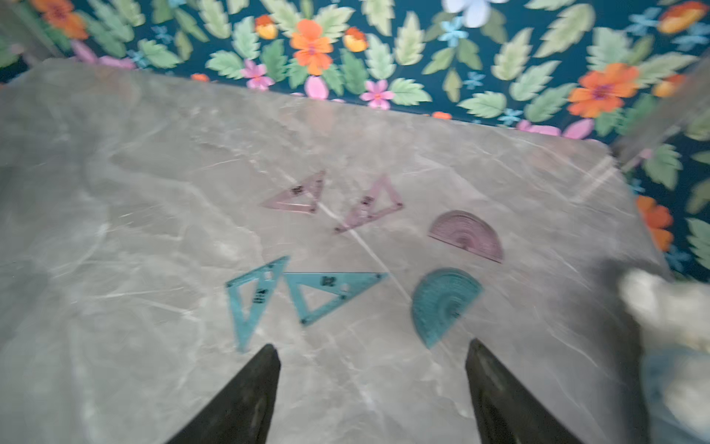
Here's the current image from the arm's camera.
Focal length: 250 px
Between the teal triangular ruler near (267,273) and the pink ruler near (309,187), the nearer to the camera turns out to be the teal triangular ruler.
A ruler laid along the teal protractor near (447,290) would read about 9.1 centimeters.
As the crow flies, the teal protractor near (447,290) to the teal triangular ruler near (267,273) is 22.0 centimeters.
